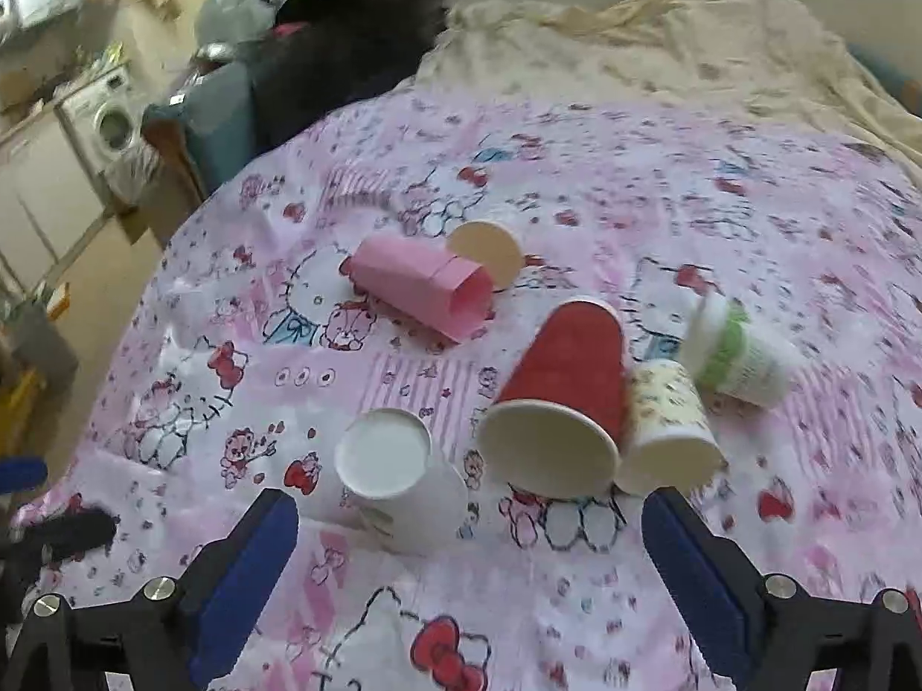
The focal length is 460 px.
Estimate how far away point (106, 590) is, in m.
0.223
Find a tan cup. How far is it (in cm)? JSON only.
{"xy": [671, 441], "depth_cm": 23.6}
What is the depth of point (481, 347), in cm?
36.8
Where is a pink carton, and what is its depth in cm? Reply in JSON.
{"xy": [435, 286], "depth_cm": 34.2}
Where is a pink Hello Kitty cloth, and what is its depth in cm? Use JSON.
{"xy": [518, 683], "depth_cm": 20.4}
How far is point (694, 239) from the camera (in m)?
0.420
